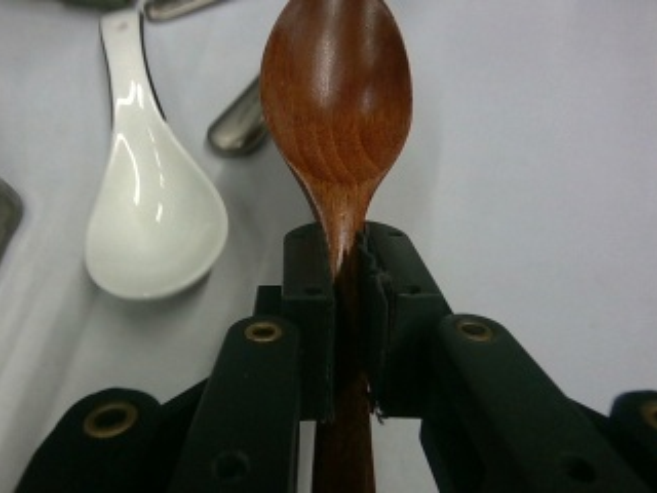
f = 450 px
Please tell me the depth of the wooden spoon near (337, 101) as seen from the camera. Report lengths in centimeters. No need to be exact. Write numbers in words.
Ten centimetres.
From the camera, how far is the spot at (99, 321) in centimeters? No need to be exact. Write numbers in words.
Thirteen centimetres.
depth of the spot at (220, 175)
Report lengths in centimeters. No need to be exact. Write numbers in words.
Sixteen centimetres.
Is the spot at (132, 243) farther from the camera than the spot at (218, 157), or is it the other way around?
The spot at (218, 157).
